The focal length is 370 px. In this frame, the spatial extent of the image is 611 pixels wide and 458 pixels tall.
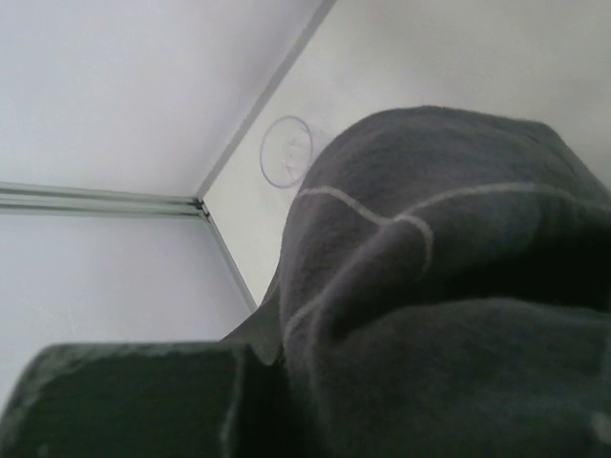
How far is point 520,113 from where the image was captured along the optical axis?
0.356 m

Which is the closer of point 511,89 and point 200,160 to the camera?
point 511,89

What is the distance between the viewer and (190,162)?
25.56 inches

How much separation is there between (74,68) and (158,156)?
186 mm

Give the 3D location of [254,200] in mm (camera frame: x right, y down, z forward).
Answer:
(-87, -47, 599)

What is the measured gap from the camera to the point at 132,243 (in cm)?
59.6

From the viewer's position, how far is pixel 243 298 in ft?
2.161

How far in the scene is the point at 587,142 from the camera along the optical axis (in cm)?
32.2

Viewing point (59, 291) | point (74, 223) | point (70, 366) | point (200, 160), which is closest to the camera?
point (70, 366)

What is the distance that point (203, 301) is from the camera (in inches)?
24.03

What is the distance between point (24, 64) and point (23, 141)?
0.108m

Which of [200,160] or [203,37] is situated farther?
[200,160]

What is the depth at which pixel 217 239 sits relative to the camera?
69.5 cm

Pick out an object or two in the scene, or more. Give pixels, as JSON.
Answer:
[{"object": "clear ring", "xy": [286, 151]}, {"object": "cloth", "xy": [429, 287]}]

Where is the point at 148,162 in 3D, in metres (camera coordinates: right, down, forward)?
(-0.259, -0.109, 0.600)

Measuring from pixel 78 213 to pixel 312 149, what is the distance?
0.392 meters

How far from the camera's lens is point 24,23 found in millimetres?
373

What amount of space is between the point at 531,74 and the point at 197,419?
1.385 feet
